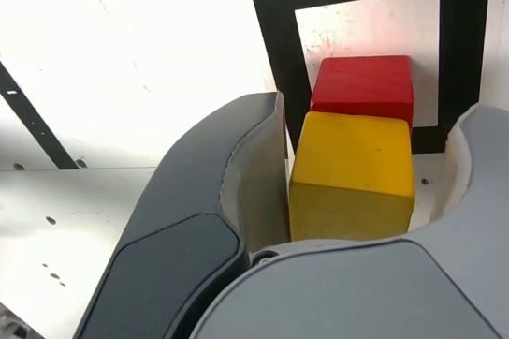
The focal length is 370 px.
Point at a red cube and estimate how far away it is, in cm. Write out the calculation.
Position in the image: (363, 87)
Endpoints: (318, 76), (413, 93)
Apparent size = sqrt((413 - 318)^2 + (93 - 76)^2) = 97 px
Real size ≈ 4.1 cm
Distance from the camera = focal length * real size / apparent size = 370 * 4.1 / 97 = 15.6 cm
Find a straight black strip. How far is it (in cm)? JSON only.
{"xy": [19, 106], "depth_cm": 24.5}
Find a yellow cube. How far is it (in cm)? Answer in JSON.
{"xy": [352, 177], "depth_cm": 11.9}
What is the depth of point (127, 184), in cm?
27.2
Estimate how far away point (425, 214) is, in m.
0.23
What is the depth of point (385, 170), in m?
0.12
